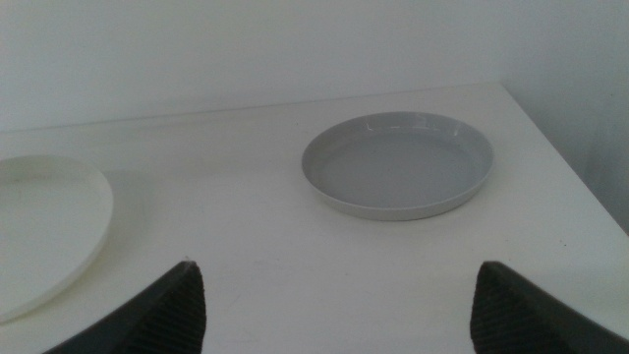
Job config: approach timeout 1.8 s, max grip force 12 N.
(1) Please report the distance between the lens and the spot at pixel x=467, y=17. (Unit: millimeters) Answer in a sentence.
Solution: The picture puts the spot at pixel x=467, y=17 at a depth of 558 mm.
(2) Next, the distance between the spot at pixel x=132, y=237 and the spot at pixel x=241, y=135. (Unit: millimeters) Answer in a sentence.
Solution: A string stretched from the spot at pixel x=132, y=237 to the spot at pixel x=241, y=135 would measure 199 mm.
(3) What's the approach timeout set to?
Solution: 1.8 s
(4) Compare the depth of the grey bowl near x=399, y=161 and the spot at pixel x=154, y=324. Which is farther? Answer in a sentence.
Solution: Checking the grey bowl near x=399, y=161 against the spot at pixel x=154, y=324, the farther from the camera turns out to be the grey bowl near x=399, y=161.
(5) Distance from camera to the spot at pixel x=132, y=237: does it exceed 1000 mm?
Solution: no
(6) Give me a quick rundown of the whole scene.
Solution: A shallow grey round dish sits toward the back of a pale, mostly empty table. A lighter round dish is at the left, cut off by the frame. Two dark gripper fingers poke in from the bottom corners, and plain light walls are behind.
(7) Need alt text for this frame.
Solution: Two shallow round dishes on a pale table, seen between dark gripper fingers.
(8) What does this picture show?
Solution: A gripper's-eye view of a white tabletop with a grey round dish and a paler one partly out of frame on the left.
